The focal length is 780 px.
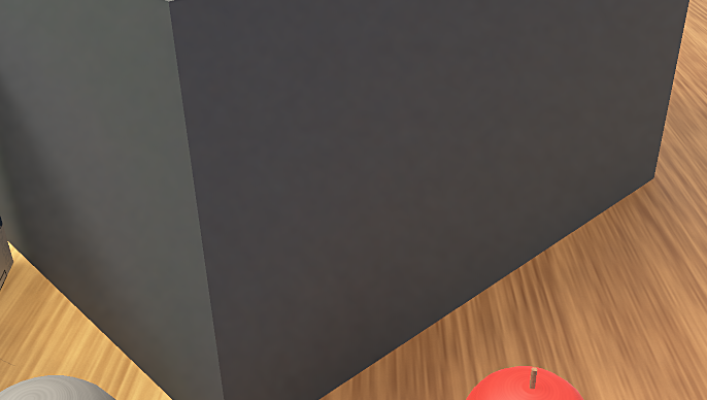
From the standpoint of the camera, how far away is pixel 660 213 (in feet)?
1.848

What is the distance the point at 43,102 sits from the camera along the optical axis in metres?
0.392

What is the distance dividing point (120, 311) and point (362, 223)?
0.476 ft

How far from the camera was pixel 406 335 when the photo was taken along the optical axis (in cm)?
44.4

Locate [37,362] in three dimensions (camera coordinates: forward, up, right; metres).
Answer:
(0.437, -0.091, -0.177)

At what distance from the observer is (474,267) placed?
0.469 meters

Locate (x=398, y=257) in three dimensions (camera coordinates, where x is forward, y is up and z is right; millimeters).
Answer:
(411, -30, 24)

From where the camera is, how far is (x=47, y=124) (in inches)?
15.70

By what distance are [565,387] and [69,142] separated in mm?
261

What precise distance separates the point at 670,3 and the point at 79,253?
1.333 ft

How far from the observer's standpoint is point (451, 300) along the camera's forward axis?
0.464m

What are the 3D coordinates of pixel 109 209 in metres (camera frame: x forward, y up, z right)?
(0.377, -0.005, -0.117)

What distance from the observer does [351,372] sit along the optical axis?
1.375 feet

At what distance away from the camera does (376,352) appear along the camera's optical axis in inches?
16.87

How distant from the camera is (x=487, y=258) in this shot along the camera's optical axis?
47.6 cm
